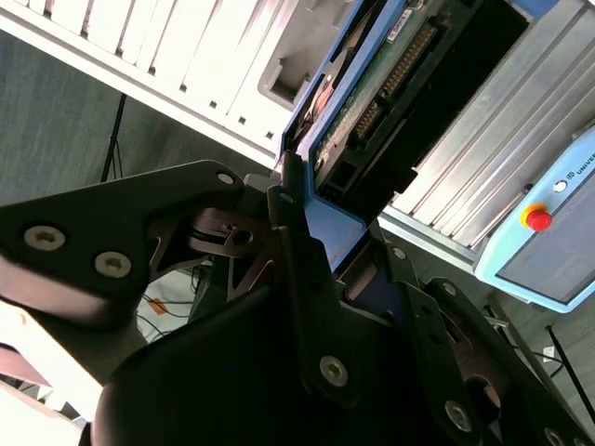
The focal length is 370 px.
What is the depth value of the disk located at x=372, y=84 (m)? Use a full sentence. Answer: Measured from the camera, the disk located at x=372, y=84 is 0.128 m away.
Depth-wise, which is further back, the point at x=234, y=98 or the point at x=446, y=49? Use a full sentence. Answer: Checking the point at x=234, y=98 against the point at x=446, y=49, the farther from the camera turns out to be the point at x=234, y=98.
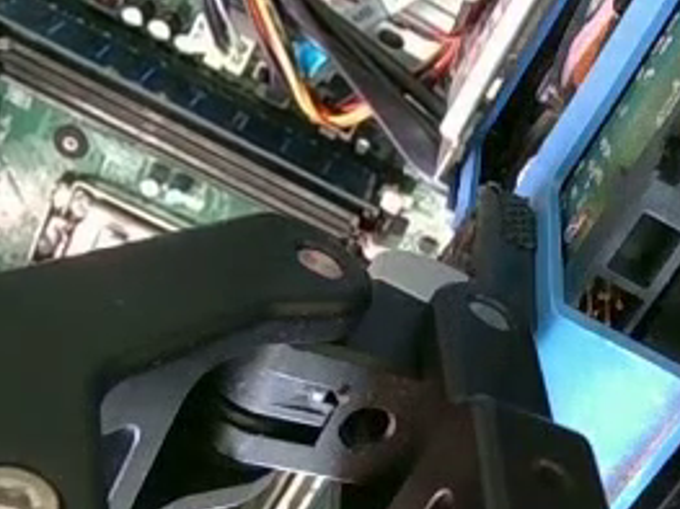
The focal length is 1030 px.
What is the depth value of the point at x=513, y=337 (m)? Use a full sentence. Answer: Measured from the camera, the point at x=513, y=337 is 0.113 m away.
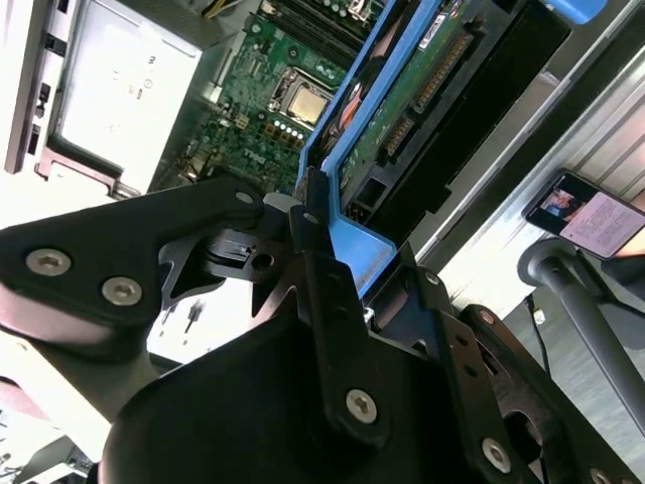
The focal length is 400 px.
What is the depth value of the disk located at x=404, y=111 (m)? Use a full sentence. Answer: Measured from the camera, the disk located at x=404, y=111 is 0.123 m away.
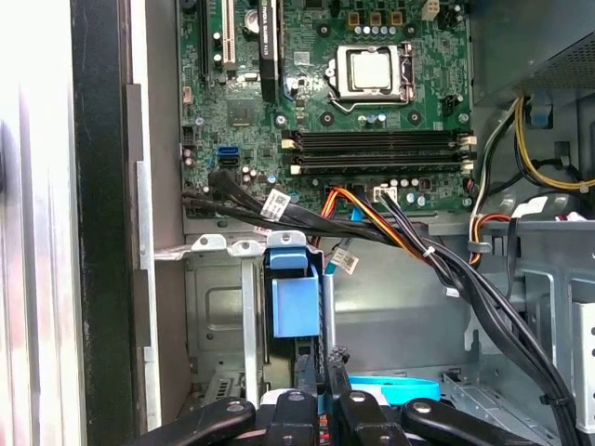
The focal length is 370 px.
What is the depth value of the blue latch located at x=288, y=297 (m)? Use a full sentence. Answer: Measured from the camera, the blue latch located at x=288, y=297 is 0.165 m away.
